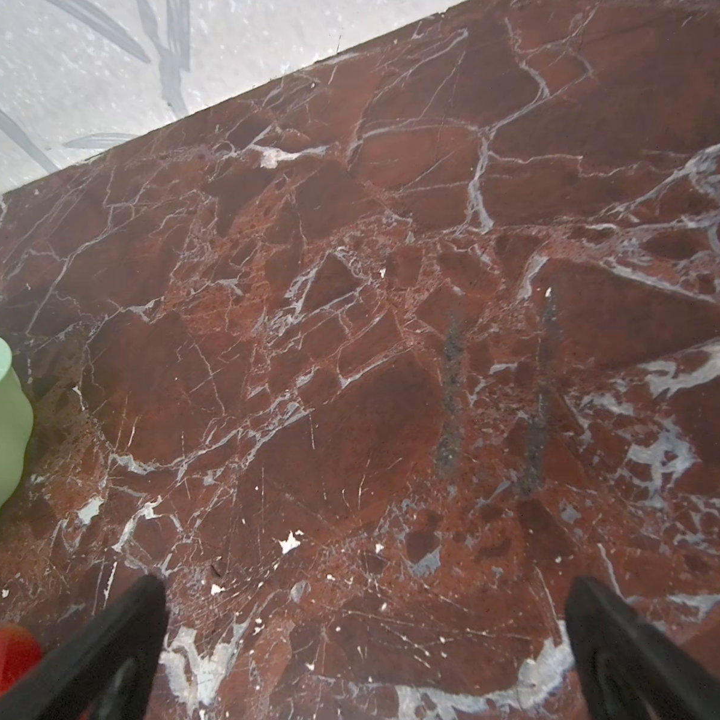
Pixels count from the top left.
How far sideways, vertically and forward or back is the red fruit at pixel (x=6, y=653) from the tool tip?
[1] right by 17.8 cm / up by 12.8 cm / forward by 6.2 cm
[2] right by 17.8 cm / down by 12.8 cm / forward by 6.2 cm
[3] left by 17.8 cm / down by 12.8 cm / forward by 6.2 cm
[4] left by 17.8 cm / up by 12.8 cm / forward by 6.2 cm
3
